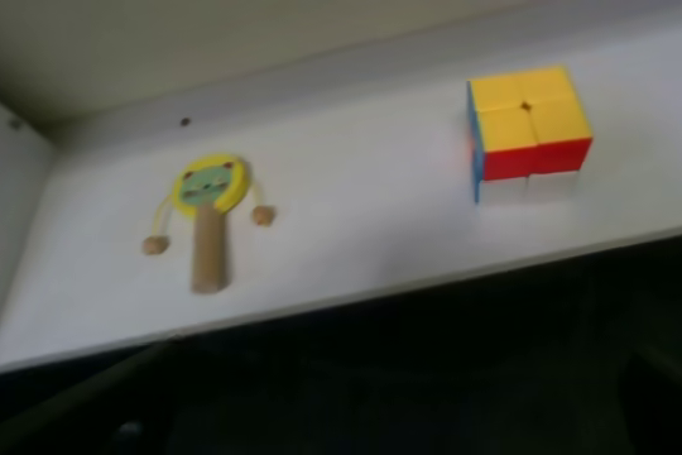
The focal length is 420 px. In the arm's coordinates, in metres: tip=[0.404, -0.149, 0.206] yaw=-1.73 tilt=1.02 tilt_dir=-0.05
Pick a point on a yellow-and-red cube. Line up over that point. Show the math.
Yellow-and-red cube: at (532, 132)
Where the gripper would land: (429, 426)
Error right in the image ≈ 0.063 m
Error up in the image ≈ 0.123 m
Image right, in the arm's axes = (cos(yaw), sin(yaw)) = (cos(-1.73), sin(-1.73)) = (-0.159, -0.987)
Image up, in the arm's axes = (-sin(yaw), cos(yaw)) = (0.987, -0.159)
Move = error right × image right + error up × image up = 0.063 × (-0.159, -0.987) + 0.123 × (0.987, -0.159) = (0.111, -0.082) m
New position = tip + move = (0.404, -0.149) + (0.111, -0.082) = (0.515, -0.231) m
Distance to move = √(0.111² + (-0.082)²) = 0.138 m
Lined up to begin with (within 0.02 m)? 0.138 ≥ 0.02, so no
